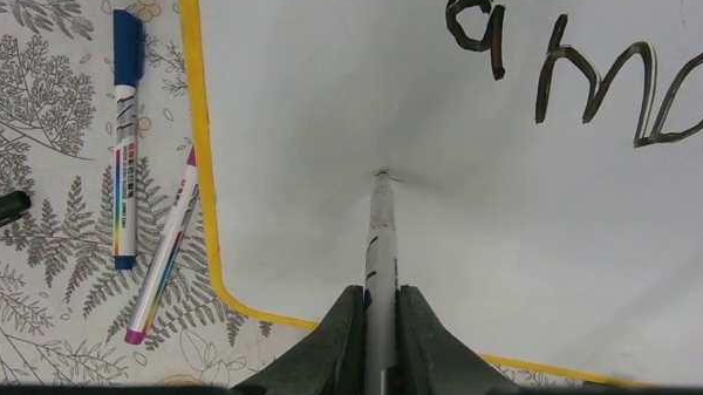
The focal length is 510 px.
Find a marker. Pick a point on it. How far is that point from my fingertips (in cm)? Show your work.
Where the fingertips would meet: pixel (382, 299), depth ≈ 14.9 cm
Marker: pixel (129, 32), depth ≈ 27.5 cm
Ahead = object depth - fingertip depth = 27.5 - 14.9 = 12.6 cm
Right of the fingertips ≈ -13.9 cm
Down from the fingertips ≈ -13.0 cm
Straight-line distance = sqrt(ahead^2 + right^2 + down^2) = sqrt(12.6^2 + (-13.9)^2 + (-13.0)^2) = 22.8 cm
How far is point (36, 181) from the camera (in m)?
0.28
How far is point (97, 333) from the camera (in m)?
0.27
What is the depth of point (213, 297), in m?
0.28
